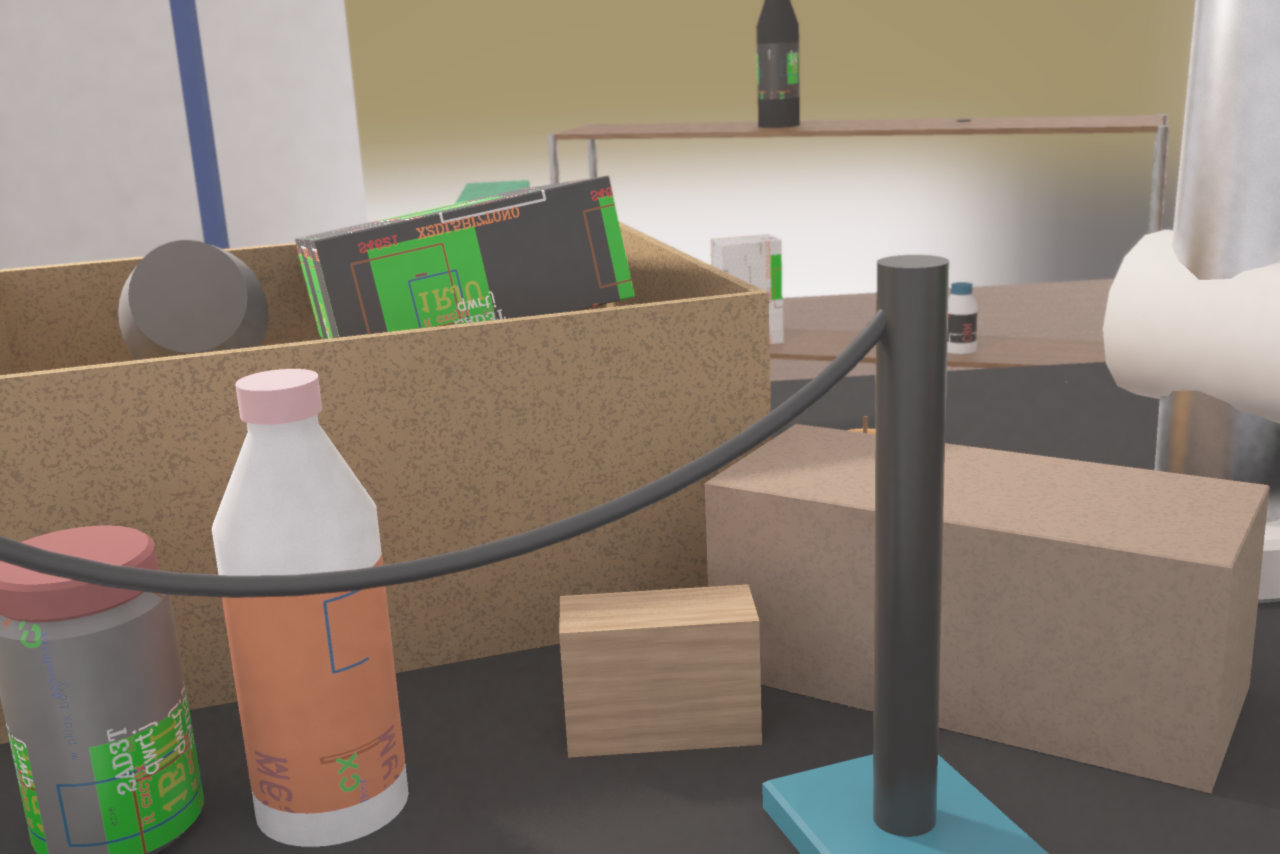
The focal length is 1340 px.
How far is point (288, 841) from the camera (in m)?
0.530
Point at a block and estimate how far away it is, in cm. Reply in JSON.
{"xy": [660, 670], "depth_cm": 57.2}
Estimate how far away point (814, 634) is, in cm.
61.1
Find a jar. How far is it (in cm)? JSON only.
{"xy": [96, 703], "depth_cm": 49.5}
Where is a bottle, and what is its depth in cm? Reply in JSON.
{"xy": [310, 643], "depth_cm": 50.3}
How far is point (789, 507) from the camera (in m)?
0.599
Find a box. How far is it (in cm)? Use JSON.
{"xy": [1034, 595], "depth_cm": 54.9}
